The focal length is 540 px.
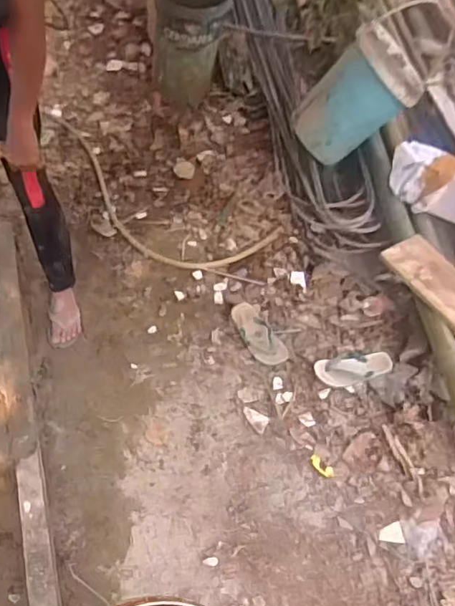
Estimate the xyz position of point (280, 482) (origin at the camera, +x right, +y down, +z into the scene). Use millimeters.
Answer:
(158, 544, 1593)

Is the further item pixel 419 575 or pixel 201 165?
pixel 201 165

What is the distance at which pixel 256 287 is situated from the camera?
6.751ft

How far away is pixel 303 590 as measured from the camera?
138.0cm

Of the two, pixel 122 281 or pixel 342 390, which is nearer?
pixel 342 390

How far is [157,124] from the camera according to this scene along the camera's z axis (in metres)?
2.532

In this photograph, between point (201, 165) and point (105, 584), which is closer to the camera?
point (105, 584)

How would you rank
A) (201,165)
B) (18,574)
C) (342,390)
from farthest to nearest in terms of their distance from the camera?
1. (201,165)
2. (342,390)
3. (18,574)

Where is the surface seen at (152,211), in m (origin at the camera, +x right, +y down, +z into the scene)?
(-0.304, -0.321, 2.226)

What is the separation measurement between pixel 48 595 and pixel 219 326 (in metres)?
1.063

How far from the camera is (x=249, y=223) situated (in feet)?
7.278

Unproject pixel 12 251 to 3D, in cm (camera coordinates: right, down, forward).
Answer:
(-73.4, -16.3, 185.4)

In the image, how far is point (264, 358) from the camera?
6.041 ft

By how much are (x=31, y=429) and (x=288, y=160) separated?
151.6 cm

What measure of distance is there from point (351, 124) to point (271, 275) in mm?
591

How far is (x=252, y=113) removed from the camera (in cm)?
259.7

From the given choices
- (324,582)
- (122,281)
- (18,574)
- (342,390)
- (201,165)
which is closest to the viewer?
(18,574)

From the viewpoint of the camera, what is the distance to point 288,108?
100.81 inches

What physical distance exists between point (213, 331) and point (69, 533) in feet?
2.778

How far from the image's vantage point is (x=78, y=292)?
197.3 cm

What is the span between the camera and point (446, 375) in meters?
1.750

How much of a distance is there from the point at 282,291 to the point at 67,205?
0.882m

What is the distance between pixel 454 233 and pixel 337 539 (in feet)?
3.729
